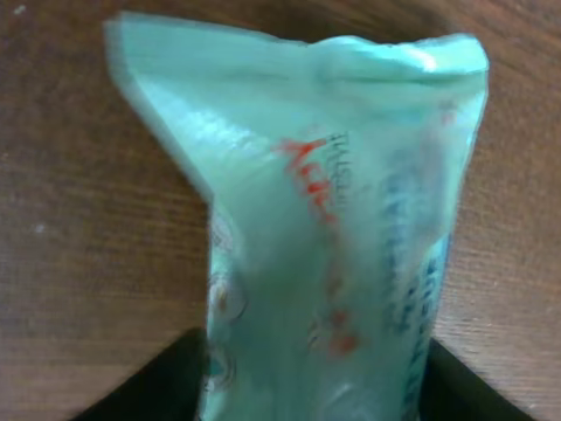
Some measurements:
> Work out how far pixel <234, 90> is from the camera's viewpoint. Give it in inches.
It's roughly 3.5 inches from the lens.
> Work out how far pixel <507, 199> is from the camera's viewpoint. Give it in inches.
It's roughly 4.9 inches from the lens.
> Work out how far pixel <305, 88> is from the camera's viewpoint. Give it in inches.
It's roughly 3.6 inches from the lens.
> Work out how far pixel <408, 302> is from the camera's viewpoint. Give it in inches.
It's roughly 3.3 inches from the lens.
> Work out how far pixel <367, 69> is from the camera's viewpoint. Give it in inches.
It's roughly 3.7 inches from the lens.
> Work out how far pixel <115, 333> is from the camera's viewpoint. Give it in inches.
It's roughly 4.0 inches from the lens.
